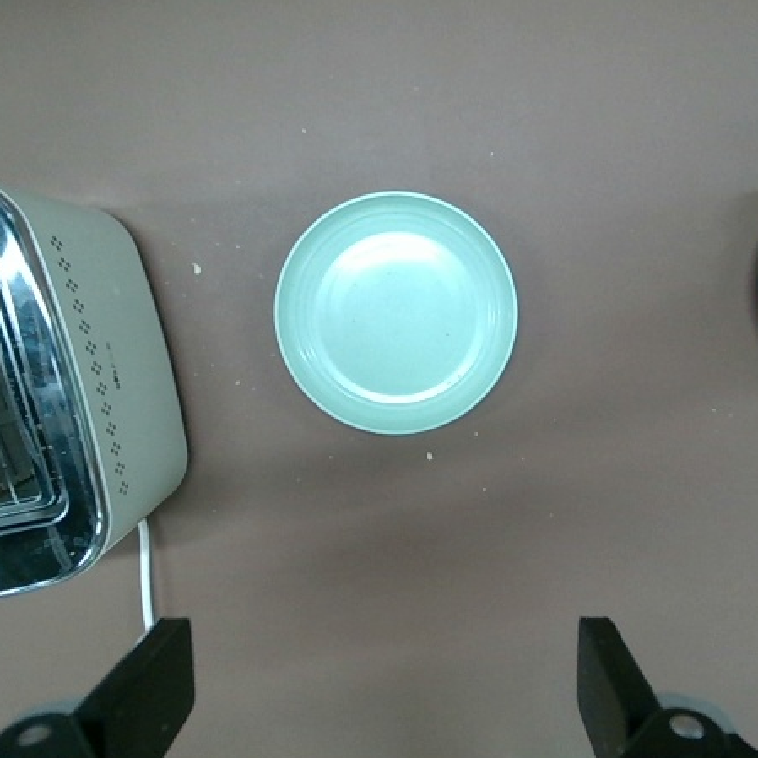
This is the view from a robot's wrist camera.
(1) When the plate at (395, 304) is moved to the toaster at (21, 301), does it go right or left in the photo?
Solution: left
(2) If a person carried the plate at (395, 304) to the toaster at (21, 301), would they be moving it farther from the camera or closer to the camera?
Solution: closer
